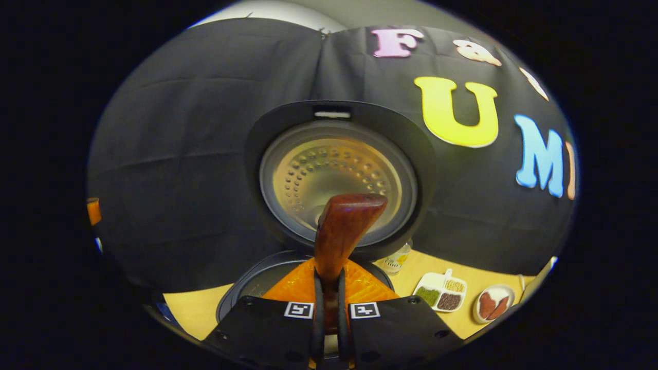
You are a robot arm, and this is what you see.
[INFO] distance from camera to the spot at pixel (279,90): 704 mm.
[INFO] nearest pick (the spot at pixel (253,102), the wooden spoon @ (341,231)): The wooden spoon @ (341,231).
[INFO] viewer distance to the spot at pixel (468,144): 412 mm.
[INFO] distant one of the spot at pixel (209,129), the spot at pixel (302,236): The spot at pixel (209,129).
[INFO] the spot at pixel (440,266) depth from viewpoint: 401 mm.
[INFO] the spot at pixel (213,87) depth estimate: 461 mm.
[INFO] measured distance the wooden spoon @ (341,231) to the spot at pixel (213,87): 861 mm.
